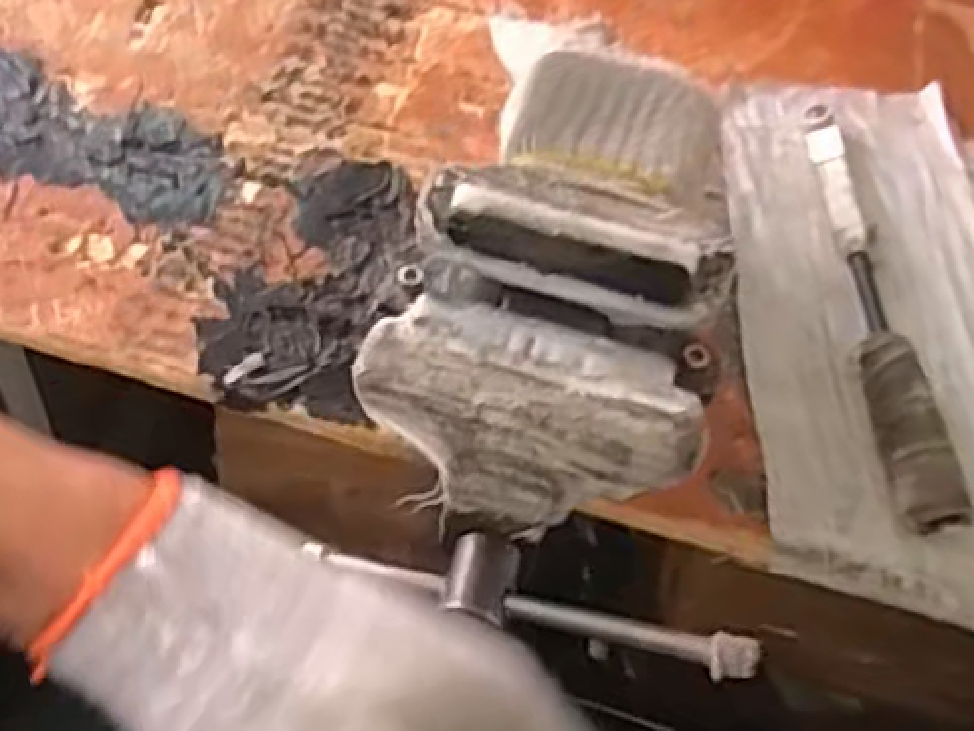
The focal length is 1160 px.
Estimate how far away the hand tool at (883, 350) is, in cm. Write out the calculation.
Edge pixels: (810, 113), (943, 533)
Actual span across the view ≈ 19.7 cm
Apparent span = √((943 − 810)² + (533 − 113)²) = 441 px
Distance = focal length × actual span / apparent span = 1160 × 19.7 / 441 = 51.8 cm
